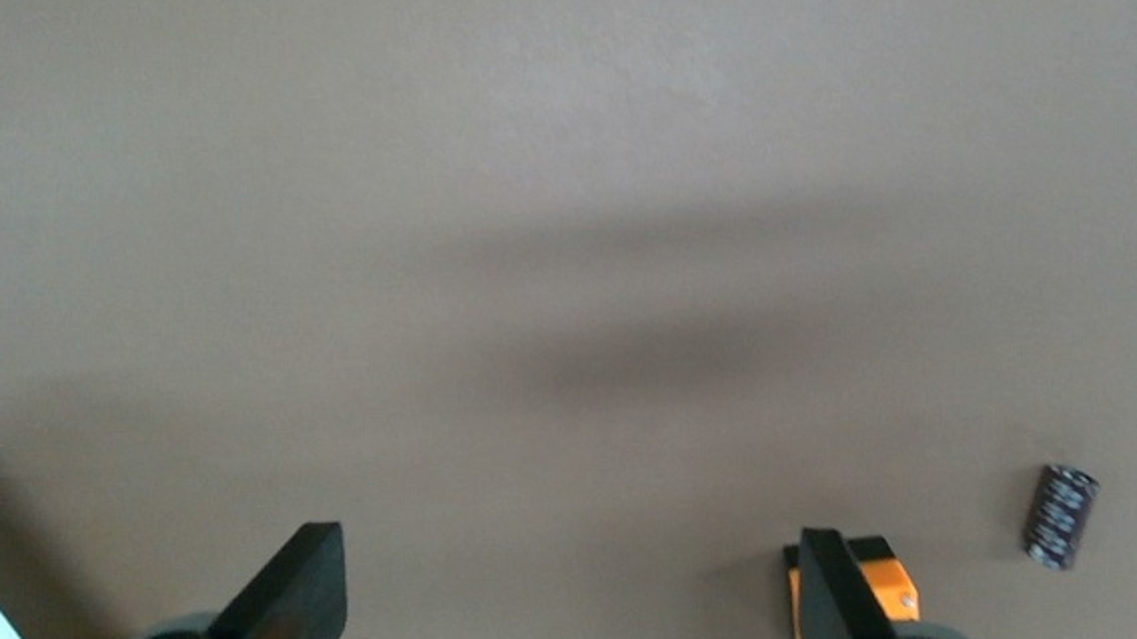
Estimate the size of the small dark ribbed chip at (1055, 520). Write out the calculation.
Real size ≈ 6.6 cm
Endpoints: (1041, 563), (1073, 468)
Apparent size = √((1073 − 1041)² + (563 − 468)²) = 100 px
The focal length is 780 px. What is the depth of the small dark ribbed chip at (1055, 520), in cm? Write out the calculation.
Distance from the camera = focal length × real size / apparent size = 780 × 6.6 / 100 = 51.5 cm
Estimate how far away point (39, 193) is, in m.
0.503
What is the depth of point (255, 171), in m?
0.498
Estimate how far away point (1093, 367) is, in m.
0.505
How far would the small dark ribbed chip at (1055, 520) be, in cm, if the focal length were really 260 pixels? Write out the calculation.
Distance from the camera = focal length × real size / apparent size = 260 × 6.6 / 100 = 17.2 cm
